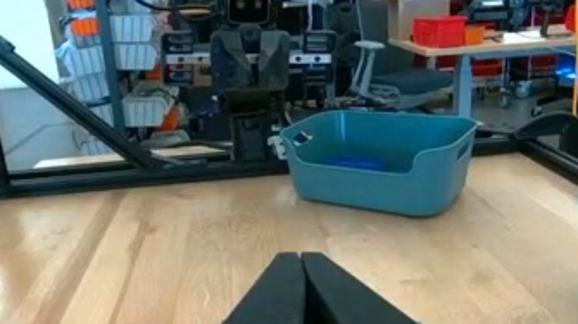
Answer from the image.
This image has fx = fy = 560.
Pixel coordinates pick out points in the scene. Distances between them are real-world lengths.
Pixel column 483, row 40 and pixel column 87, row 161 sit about 218.8 cm from each other.
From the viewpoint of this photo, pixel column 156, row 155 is 77.5 cm away.
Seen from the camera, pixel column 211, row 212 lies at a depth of 63.6 cm.
